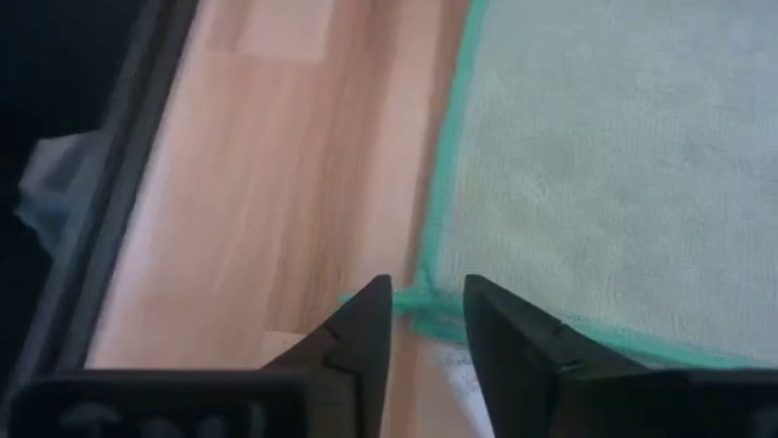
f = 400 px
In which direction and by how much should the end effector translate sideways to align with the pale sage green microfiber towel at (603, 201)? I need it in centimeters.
6.5 centimeters right

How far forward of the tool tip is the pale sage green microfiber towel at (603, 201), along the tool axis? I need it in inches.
1.5 inches

